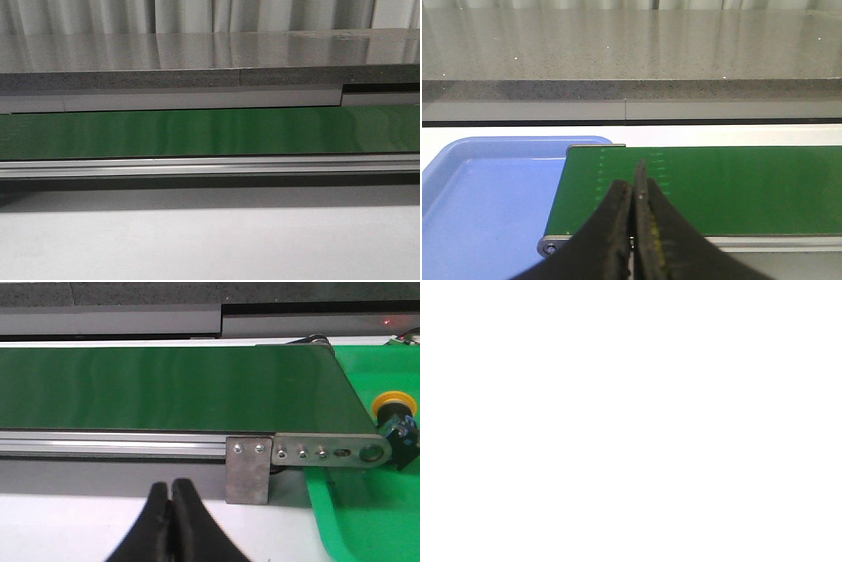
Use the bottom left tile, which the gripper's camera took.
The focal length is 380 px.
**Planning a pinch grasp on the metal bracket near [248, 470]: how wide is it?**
~3.4 cm

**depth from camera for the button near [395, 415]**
~33.7 cm

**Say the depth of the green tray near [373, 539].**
~28.2 cm

